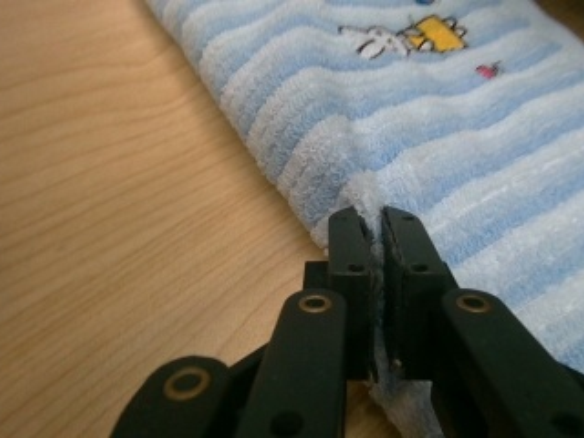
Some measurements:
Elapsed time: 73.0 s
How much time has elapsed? 73.0 s
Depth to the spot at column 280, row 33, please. 13.1 cm
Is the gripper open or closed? The gripper is closed on some fabric.
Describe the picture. A black robot gripper pinches the edge of a blue and white striped towel with small cartoon designs, lying on a wooden surface.
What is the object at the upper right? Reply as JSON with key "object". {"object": "towel"}
